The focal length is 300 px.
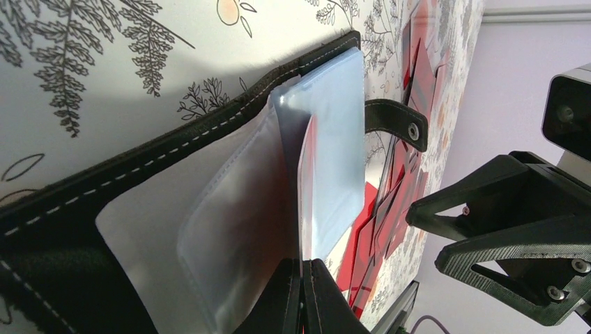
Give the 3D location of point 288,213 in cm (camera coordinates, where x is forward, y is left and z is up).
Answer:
(11.4, 0.3, -1.8)

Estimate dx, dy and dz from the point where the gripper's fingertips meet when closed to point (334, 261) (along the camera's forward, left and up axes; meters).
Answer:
(0.107, -0.023, -0.030)

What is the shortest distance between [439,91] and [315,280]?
0.413m

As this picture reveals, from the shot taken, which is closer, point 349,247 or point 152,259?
point 152,259

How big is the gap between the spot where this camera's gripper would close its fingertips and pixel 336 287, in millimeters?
25

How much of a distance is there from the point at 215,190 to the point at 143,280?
0.095 feet

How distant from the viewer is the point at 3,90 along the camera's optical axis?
4.8 centimetres

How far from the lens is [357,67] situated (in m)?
0.139

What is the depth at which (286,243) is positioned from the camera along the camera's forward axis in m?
0.114

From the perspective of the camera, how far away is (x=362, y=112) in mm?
151

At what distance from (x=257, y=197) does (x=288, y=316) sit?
4.6 cm

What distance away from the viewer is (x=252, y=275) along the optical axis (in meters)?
0.104

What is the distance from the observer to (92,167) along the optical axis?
6.2 cm

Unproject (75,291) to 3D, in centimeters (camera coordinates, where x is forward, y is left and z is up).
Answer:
(6.1, 4.5, -2.6)

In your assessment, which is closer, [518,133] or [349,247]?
[349,247]

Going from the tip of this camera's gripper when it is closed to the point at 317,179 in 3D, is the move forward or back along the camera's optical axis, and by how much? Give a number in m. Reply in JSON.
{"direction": "forward", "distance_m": 0.035}

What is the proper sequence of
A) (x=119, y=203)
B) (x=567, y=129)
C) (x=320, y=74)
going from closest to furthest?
(x=119, y=203), (x=320, y=74), (x=567, y=129)

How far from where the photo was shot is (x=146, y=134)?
0.071 metres

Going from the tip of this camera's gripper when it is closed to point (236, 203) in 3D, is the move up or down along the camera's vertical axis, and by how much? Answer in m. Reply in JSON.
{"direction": "up", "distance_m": 0.023}

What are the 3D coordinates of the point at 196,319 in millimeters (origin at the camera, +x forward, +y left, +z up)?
(92, 31, -47)

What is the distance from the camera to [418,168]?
0.394m

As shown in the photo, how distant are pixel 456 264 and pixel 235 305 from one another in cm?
11.2

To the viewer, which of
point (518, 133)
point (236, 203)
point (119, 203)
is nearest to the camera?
point (119, 203)

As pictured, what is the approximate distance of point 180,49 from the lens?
73 mm

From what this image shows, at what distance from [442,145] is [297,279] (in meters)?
0.598

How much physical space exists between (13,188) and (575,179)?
9.83 inches

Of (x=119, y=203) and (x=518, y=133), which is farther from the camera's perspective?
(x=518, y=133)
